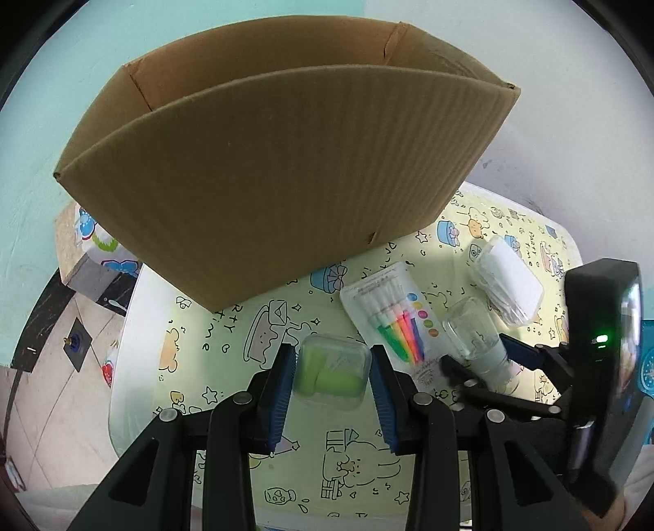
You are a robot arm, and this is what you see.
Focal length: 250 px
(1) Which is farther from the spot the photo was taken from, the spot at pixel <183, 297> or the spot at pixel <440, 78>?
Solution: My answer is the spot at pixel <183, 297>.
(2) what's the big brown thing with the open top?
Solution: a cardboard box
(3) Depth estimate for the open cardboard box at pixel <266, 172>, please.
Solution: 8.7 cm from the camera.
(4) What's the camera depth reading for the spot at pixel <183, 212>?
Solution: The spot at pixel <183, 212> sits about 8.5 cm away.
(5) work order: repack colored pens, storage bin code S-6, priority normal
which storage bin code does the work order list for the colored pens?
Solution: the work order lists storage bin code S-6.
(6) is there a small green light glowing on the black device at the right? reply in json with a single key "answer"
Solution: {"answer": "yes"}
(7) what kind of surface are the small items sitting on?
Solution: they're on a pale yellow tabletop covered in little cartoon drawings.
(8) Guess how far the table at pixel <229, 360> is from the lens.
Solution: I'd say 17.5 cm.
